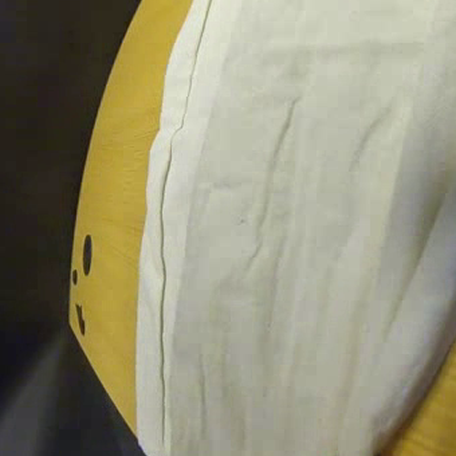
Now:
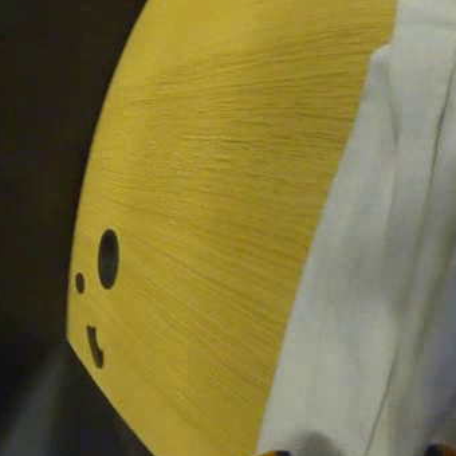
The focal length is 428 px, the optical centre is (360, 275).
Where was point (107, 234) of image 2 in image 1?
[87, 238]
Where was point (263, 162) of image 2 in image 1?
[142, 178]
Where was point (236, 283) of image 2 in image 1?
[131, 247]
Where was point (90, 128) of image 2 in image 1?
[83, 163]
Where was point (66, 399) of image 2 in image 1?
[68, 364]
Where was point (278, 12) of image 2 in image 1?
[155, 85]
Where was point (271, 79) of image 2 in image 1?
[148, 129]
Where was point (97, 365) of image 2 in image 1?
[81, 332]
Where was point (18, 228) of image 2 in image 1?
[34, 236]
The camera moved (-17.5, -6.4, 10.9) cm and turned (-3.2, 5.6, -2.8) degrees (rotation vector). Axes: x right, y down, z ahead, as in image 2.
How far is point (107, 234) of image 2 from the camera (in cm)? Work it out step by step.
Match in image 1: (87, 238)
Lens distortion: too large to triangulate
Depth ≈ 34.3 cm
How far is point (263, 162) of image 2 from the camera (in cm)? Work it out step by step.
Match in image 1: (142, 178)
Lens distortion: too large to triangulate
Depth ≈ 20.8 cm
